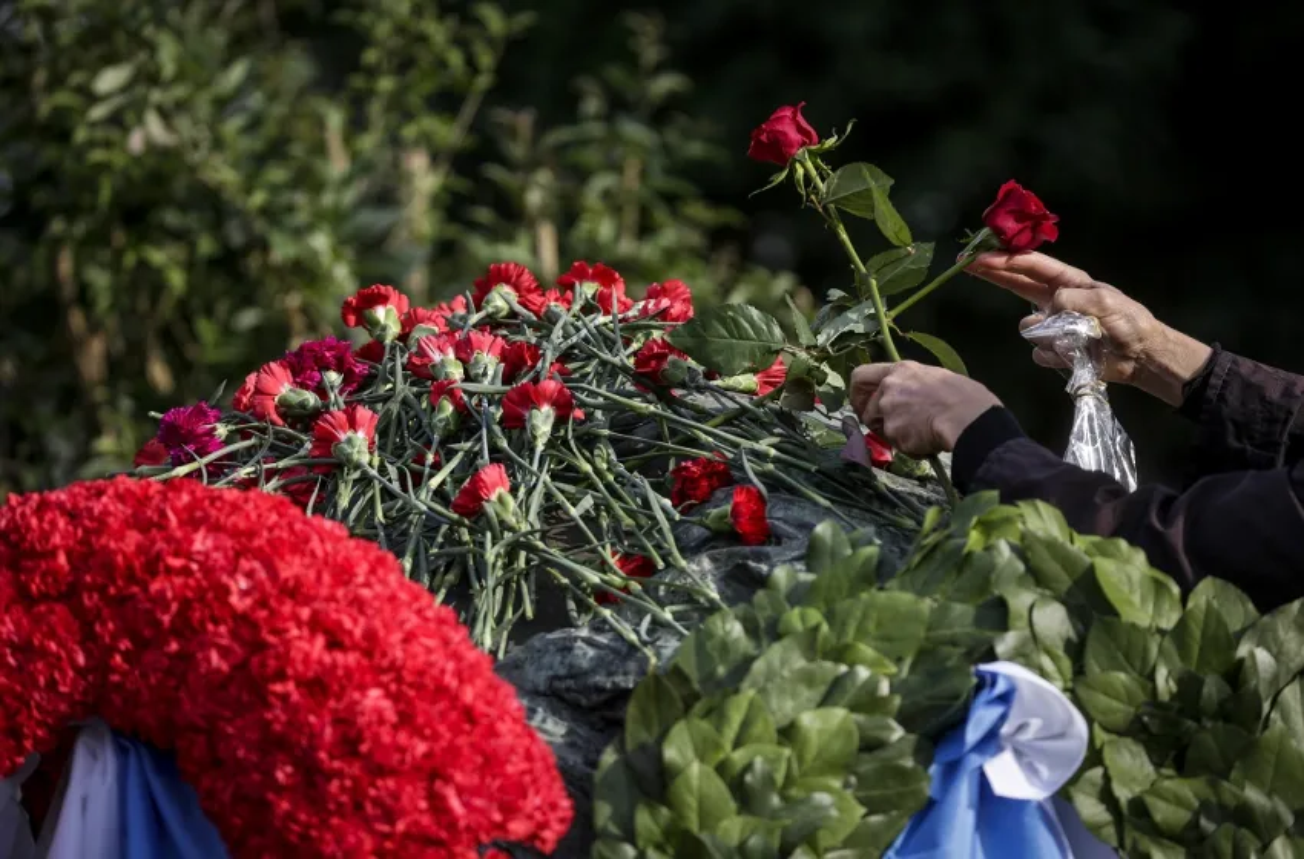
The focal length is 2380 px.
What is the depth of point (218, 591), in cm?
169.9
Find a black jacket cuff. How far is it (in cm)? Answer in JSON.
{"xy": [982, 444], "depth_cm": 193.0}
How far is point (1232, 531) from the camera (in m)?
1.849
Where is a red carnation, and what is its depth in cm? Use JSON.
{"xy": [537, 402], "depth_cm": 200.1}
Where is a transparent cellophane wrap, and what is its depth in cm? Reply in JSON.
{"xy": [1088, 396], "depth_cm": 212.5}
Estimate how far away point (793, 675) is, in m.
1.716
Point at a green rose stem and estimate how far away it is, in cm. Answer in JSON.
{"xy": [873, 296], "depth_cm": 207.3}
